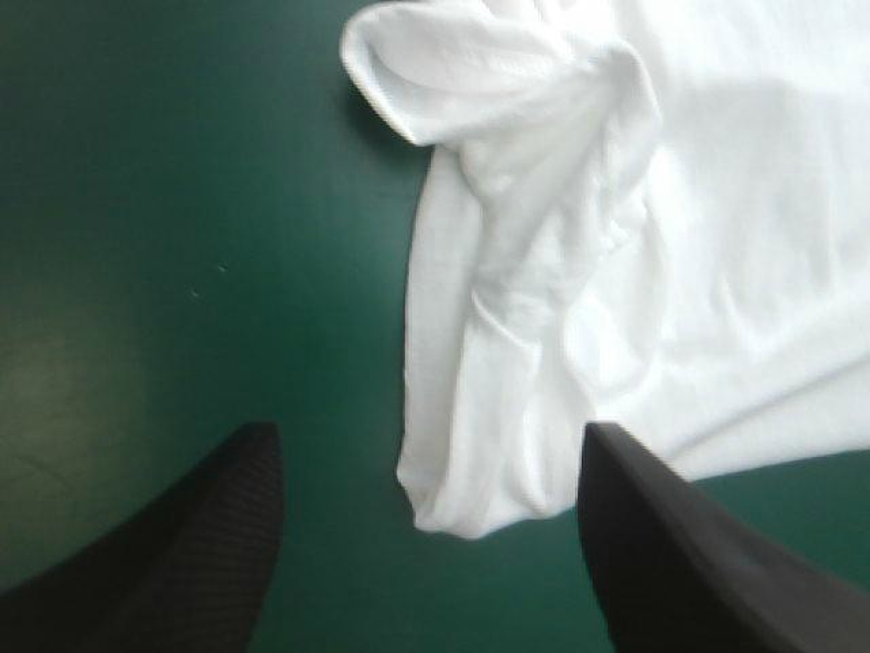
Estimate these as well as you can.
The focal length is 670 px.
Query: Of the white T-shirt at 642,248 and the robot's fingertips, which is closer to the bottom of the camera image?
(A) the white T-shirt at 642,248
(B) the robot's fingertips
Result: B
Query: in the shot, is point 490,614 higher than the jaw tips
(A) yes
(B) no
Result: B
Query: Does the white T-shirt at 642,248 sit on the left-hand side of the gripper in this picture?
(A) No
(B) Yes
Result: A
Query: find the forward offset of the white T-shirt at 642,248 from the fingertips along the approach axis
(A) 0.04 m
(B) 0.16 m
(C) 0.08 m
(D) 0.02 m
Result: B
